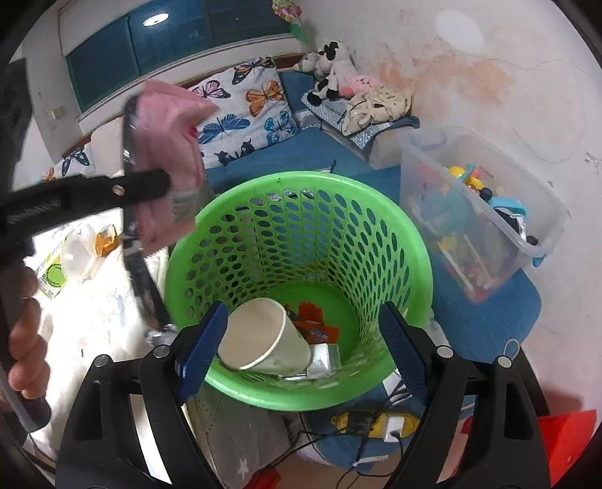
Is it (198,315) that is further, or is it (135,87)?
(135,87)

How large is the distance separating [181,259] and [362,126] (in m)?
0.78

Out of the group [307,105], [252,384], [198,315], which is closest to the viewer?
[252,384]

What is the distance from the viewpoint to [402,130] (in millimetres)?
755

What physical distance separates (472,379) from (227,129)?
1198mm

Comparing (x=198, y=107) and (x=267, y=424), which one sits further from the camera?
(x=267, y=424)

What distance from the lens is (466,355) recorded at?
360 mm

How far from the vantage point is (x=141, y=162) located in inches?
4.22

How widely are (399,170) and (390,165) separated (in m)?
0.04

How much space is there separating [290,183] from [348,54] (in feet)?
3.46

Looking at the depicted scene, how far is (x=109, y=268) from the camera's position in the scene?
0.778ft

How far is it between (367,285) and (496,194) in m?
0.54

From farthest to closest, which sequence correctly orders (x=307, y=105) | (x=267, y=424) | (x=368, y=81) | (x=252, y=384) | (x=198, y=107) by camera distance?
(x=307, y=105) > (x=368, y=81) > (x=267, y=424) > (x=252, y=384) > (x=198, y=107)

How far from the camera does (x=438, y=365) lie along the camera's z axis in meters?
0.06

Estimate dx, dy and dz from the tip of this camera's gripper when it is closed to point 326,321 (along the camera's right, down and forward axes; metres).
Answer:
(0.042, 0.105, 0.272)

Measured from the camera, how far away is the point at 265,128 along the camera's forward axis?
1.06 metres

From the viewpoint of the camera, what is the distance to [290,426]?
0.35m

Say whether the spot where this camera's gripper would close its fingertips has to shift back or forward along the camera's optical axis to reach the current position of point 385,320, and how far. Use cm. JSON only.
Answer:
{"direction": "back", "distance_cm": 2.3}

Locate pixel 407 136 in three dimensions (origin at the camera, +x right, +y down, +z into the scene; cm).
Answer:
(27.6, -28.0, 52.1)

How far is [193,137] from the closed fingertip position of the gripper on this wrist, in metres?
0.13

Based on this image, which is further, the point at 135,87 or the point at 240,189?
the point at 135,87

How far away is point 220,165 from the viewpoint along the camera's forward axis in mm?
1051

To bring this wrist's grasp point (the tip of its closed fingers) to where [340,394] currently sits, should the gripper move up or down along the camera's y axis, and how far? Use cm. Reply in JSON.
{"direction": "down", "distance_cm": 7.2}

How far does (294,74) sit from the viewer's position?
3.445 ft

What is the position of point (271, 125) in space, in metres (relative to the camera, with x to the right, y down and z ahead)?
(-0.158, -0.597, 1.072)

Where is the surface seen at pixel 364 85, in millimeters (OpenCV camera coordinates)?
(274, -691, 829)

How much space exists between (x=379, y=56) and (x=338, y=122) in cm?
39.9
